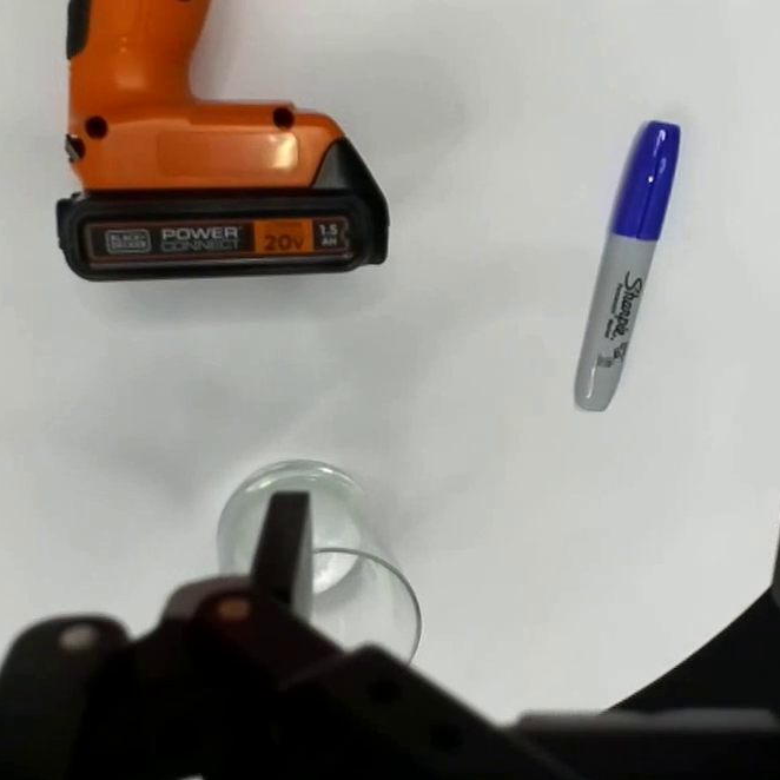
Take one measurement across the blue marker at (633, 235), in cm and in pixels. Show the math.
True span: about 13.4 cm
Opposite edges: (588, 410), (663, 122)
Span in pixels = sqrt((663 - 588)^2 + (410 - 122)^2) = 298 px
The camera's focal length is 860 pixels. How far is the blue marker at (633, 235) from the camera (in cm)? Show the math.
Depth = focal length * true span / span in pixels = 860 * 13.4 / 298 = 38.7 cm
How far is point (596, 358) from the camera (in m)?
0.411
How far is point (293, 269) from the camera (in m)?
0.302
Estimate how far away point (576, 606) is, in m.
0.482
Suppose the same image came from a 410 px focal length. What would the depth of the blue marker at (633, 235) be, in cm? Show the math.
Depth = focal length * true span / span in pixels = 410 * 13.4 / 298 = 18.4 cm
